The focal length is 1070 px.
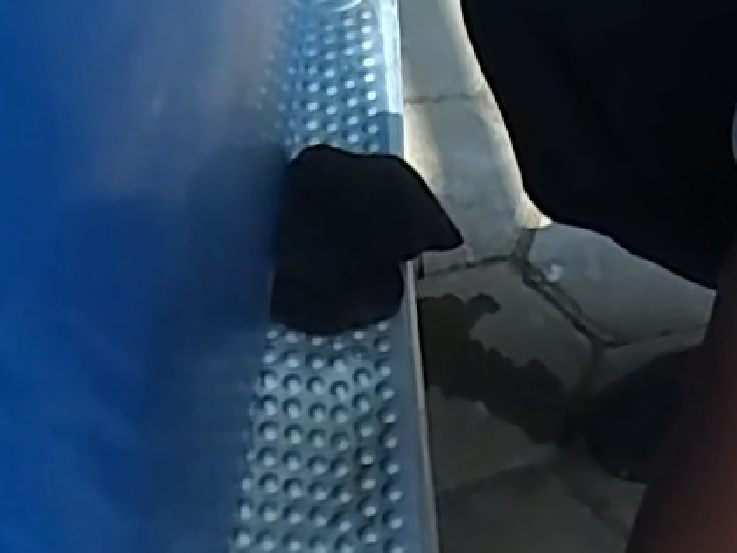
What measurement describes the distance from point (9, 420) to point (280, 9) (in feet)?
1.96

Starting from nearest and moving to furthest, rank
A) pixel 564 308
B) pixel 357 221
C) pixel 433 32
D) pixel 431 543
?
pixel 431 543
pixel 357 221
pixel 564 308
pixel 433 32

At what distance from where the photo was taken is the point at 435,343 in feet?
3.03

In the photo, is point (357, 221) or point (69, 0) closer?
point (357, 221)

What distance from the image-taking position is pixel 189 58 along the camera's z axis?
855 mm

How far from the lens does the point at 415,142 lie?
104.0cm

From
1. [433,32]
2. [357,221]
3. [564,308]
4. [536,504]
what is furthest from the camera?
[433,32]

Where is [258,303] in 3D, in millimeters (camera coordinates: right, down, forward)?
(-70, 17, 730)

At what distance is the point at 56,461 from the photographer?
0.38 m

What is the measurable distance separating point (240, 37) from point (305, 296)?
0.25 meters

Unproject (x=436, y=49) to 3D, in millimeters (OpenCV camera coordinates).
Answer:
(73, -246, 1160)

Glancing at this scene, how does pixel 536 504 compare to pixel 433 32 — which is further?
pixel 433 32

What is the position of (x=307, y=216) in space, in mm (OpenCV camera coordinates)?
(-39, -41, 735)

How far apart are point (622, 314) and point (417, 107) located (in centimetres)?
30.2

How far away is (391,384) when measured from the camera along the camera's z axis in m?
0.71

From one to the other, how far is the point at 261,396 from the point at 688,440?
344 mm

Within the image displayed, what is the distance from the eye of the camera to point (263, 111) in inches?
32.92

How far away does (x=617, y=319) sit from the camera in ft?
3.02

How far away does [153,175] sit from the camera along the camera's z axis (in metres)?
0.81

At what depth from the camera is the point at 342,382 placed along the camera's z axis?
71.5 centimetres

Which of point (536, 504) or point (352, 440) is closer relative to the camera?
point (352, 440)

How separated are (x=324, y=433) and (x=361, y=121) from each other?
252mm

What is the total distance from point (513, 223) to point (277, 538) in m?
0.42
